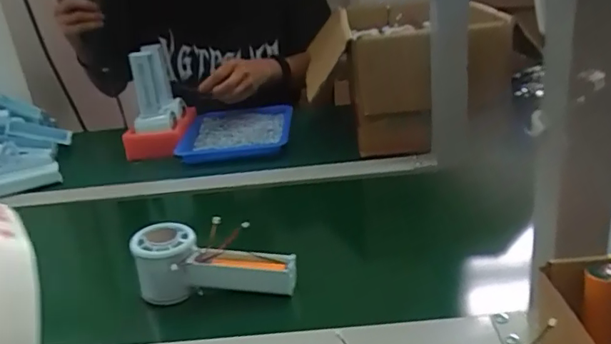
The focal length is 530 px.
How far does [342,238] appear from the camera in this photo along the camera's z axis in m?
0.805

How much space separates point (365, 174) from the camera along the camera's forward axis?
73.6 cm

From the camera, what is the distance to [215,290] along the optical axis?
1.676 feet

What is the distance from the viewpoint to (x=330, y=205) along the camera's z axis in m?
0.767

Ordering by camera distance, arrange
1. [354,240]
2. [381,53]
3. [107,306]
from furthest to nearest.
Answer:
[107,306], [354,240], [381,53]

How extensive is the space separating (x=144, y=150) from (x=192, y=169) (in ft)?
0.365

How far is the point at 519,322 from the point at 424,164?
342 mm

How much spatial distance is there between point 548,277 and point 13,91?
1065 millimetres

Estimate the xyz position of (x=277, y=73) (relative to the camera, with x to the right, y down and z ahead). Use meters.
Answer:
(-0.054, -0.188, 1.017)

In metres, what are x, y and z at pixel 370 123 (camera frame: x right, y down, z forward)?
(0.091, -0.068, 0.743)

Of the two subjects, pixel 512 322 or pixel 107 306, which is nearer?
pixel 512 322

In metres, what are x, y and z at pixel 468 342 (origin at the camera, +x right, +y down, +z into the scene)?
(0.126, 0.132, 0.412)

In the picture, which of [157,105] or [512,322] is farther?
[157,105]

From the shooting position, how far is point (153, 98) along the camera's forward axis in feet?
2.814

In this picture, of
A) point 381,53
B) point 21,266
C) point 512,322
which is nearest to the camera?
point 21,266

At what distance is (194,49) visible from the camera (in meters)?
1.066

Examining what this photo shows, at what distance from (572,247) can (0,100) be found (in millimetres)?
970

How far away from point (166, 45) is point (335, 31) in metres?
0.372

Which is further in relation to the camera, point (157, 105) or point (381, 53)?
point (157, 105)

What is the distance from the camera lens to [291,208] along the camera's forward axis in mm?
768

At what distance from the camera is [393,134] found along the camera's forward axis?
0.750 metres

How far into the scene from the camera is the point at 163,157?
2.811 ft

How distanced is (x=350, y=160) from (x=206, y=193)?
207 mm
